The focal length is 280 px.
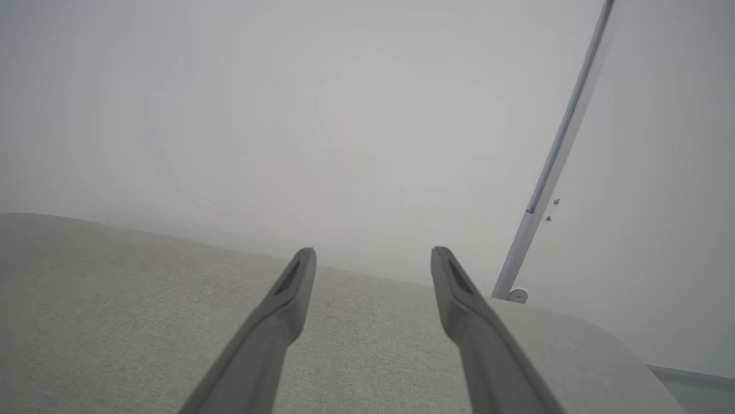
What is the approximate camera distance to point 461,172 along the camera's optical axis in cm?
53.1

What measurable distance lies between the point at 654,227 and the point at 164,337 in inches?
34.13

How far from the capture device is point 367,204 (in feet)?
1.85

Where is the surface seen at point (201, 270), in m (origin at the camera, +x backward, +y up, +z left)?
(-0.382, -0.087, 0.224)

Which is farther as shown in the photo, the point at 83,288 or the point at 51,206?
the point at 51,206

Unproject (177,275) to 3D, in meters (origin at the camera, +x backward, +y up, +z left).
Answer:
(-0.364, -0.090, 0.246)

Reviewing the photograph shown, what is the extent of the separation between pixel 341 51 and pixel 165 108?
13.56 inches

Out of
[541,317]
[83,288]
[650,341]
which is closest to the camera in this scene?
[83,288]

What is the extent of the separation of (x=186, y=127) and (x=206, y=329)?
0.40 meters

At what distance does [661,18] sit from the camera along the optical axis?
44.2 cm

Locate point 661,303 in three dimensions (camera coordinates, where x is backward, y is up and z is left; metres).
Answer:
(-0.644, -0.232, -0.707)

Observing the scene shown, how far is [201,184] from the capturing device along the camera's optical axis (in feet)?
1.86

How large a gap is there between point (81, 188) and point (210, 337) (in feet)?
1.89

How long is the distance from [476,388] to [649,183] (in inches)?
28.39

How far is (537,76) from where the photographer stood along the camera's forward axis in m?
0.46

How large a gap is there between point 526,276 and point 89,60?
0.98m

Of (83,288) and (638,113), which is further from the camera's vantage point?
(638,113)

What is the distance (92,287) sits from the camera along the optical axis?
0.32 meters

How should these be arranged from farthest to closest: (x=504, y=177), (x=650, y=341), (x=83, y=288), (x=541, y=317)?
(x=650, y=341) > (x=504, y=177) > (x=541, y=317) > (x=83, y=288)

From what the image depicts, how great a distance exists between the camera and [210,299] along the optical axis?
1.078ft

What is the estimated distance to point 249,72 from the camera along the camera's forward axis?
1.599ft

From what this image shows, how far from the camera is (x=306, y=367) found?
26.6cm

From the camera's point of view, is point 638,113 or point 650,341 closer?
point 638,113
